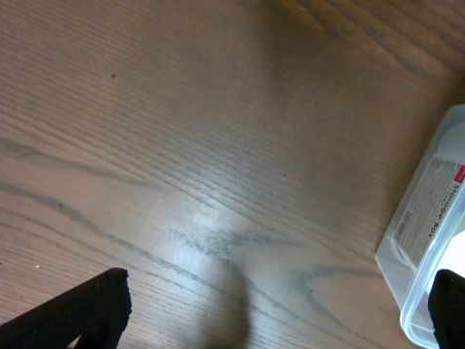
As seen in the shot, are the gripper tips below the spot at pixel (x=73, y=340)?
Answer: no
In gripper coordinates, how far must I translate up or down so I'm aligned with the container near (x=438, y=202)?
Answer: 4.3 centimetres down
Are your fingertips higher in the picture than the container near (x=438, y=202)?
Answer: no
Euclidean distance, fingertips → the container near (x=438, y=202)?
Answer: 17.2 centimetres
